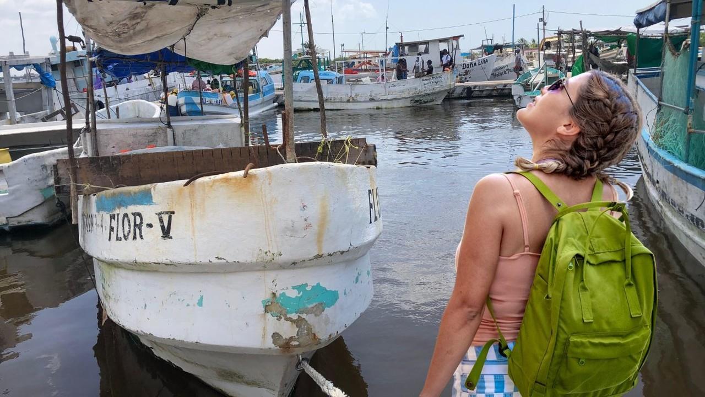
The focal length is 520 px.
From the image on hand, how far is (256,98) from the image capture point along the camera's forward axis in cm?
2702

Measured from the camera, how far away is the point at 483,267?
1.42m

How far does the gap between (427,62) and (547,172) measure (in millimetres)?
31391

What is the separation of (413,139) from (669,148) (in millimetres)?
10191

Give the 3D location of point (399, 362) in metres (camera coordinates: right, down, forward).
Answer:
(0.37, 1.28, 4.09)

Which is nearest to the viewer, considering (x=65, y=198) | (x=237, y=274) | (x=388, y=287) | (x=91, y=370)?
(x=237, y=274)

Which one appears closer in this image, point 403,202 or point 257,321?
point 257,321

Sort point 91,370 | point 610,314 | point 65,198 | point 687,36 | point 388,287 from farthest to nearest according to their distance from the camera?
1. point 687,36
2. point 65,198
3. point 388,287
4. point 91,370
5. point 610,314

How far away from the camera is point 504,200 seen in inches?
54.2

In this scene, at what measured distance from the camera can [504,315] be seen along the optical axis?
1495mm

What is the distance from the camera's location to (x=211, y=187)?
8.88ft

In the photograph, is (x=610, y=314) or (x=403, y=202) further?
(x=403, y=202)

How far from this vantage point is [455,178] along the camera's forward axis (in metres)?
10.2

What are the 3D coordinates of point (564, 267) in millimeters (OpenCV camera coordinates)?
(510, 165, 1254)

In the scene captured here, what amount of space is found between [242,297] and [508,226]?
1781 mm

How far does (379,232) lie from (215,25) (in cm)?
244

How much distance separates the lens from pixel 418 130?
1856 centimetres

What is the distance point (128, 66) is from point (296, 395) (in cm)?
567

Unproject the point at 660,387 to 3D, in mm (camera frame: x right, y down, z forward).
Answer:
(2140, 1316, 3635)

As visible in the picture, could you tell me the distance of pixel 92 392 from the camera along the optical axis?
3760mm

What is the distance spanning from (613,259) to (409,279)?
171 inches

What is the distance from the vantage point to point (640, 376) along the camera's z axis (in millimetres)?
3770

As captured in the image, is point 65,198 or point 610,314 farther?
point 65,198
